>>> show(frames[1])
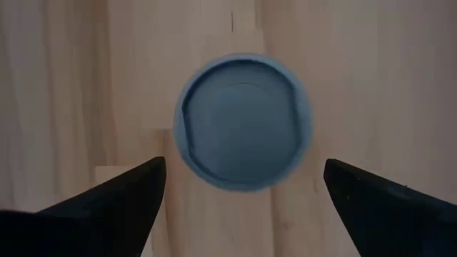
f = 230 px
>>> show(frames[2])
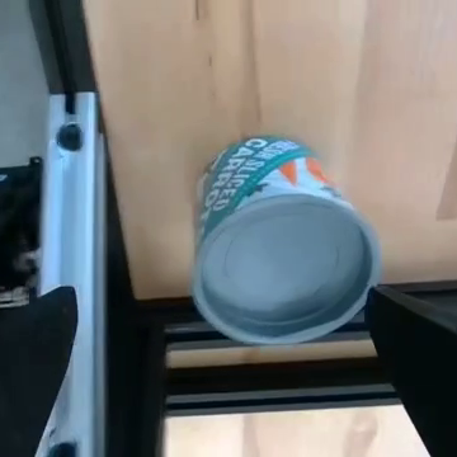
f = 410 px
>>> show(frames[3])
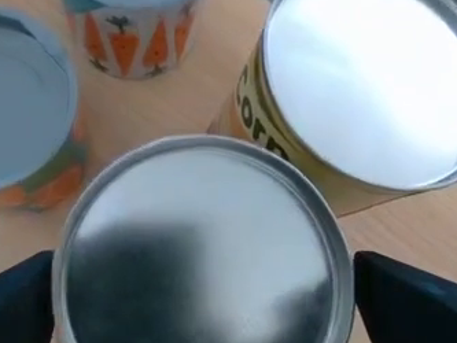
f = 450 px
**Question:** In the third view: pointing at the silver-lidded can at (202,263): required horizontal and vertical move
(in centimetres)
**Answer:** Left 0.4cm, then up 0.5cm.

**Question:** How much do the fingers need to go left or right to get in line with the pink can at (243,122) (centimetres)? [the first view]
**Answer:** Left 0.4cm.

